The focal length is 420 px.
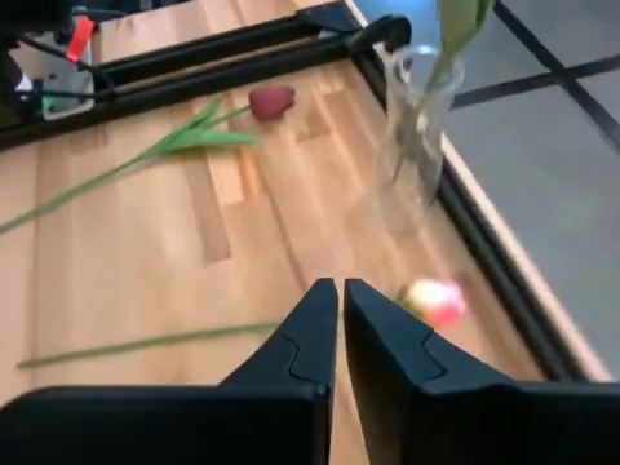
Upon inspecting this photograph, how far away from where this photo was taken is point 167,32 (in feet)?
1.691

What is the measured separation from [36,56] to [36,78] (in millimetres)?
42

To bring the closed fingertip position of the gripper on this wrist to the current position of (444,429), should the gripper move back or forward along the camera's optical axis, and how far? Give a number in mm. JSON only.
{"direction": "back", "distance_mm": 57}

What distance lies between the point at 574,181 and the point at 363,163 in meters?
1.262

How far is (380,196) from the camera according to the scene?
1.205 ft

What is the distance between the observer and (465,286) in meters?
0.333

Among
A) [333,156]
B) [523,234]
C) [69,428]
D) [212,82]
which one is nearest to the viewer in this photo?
[69,428]

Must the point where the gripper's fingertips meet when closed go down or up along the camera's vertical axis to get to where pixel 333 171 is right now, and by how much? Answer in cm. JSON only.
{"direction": "up", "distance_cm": 7.6}

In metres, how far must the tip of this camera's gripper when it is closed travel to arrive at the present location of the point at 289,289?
0.235

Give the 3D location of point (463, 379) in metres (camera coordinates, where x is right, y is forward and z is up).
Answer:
(0.022, 0.060, -0.021)

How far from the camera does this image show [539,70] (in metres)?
1.642

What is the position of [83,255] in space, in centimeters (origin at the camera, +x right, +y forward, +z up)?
(-20.1, 36.9, -2.0)

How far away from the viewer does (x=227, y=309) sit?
335 mm

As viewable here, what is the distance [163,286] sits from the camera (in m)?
0.349

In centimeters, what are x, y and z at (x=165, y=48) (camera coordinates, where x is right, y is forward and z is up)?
(-16.7, 48.2, 21.3)

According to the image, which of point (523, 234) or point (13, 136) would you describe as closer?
point (13, 136)

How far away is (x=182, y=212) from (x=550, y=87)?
66.06 inches

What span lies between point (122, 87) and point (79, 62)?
0.165 ft

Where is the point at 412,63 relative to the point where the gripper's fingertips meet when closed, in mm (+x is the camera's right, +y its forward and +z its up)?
(57, 163, 127)

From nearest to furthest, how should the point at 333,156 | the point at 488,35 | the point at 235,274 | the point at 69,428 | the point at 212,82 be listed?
the point at 69,428, the point at 235,274, the point at 333,156, the point at 212,82, the point at 488,35

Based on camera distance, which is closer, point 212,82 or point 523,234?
point 212,82

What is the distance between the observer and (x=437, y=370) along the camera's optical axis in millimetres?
63

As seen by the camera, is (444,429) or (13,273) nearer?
(444,429)

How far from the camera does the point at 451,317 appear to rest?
0.307 m

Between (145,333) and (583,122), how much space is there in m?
1.672

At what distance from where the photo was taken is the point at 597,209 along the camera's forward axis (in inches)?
51.55

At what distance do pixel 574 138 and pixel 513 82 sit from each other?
33.1 centimetres
